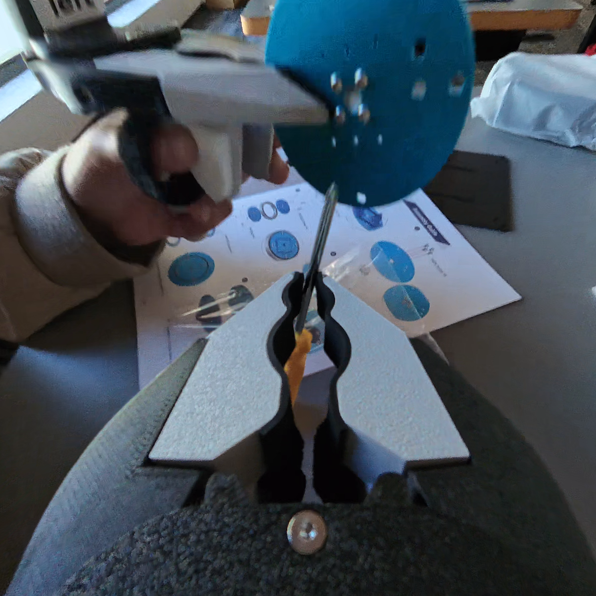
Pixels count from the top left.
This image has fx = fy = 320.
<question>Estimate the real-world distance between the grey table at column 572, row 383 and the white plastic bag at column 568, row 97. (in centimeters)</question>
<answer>about 32.6cm</answer>
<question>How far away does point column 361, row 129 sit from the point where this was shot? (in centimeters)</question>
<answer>about 12.0cm</answer>
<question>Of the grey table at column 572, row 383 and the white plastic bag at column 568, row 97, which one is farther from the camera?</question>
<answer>the white plastic bag</answer>
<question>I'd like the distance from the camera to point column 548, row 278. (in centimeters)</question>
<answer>about 25.2cm</answer>
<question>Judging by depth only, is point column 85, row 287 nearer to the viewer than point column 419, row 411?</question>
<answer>no</answer>
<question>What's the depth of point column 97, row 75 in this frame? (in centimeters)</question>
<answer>about 13.4cm</answer>
